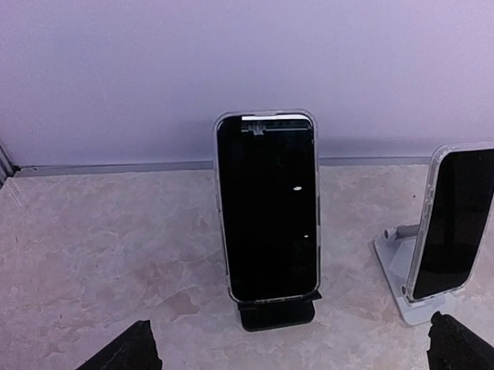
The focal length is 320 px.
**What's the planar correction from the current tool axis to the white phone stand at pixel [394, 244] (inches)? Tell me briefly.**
Go 4.7 inches right and 5.1 inches down.

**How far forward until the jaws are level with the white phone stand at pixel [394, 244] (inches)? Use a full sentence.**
The white phone stand at pixel [394, 244] lies ahead of the gripper tips, along the gripper axis, by 8.6 inches.

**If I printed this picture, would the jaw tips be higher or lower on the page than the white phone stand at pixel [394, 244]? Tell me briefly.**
The jaw tips are lower in the picture.

